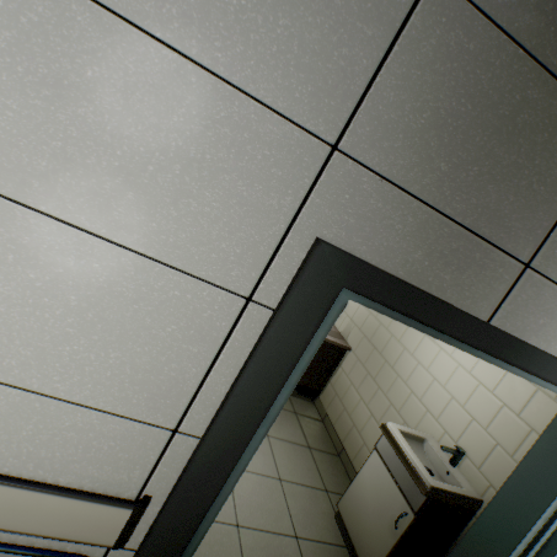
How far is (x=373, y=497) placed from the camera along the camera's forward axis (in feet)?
10.6

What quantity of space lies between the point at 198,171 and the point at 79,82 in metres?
0.33

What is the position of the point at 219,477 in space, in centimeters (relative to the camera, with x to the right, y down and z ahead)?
(-20, 65, 135)

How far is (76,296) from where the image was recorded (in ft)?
3.36

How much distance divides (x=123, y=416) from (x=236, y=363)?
14.4 inches

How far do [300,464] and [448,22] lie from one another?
150 inches

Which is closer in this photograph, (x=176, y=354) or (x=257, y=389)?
(x=176, y=354)

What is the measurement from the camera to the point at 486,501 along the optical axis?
9.74ft

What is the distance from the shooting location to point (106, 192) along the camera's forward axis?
3.08ft

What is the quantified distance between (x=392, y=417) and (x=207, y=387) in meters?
3.17

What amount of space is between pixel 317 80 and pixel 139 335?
0.83 metres

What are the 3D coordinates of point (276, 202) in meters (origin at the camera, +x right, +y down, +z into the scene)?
(-0.01, -0.21, 1.06)

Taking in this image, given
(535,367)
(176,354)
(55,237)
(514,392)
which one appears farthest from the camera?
(514,392)

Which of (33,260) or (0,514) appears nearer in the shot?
(33,260)

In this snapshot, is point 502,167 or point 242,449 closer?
point 502,167

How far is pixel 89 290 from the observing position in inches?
40.4

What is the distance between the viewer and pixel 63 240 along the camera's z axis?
3.15ft

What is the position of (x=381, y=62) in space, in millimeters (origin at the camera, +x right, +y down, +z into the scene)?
(266, -560, 976)

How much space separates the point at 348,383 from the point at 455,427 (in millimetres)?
1477

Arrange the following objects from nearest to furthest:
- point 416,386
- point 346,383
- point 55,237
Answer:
point 55,237 → point 416,386 → point 346,383

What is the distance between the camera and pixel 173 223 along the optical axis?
3.31 feet

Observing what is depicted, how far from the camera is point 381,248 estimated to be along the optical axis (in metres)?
1.19

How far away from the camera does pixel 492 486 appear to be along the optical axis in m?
2.96
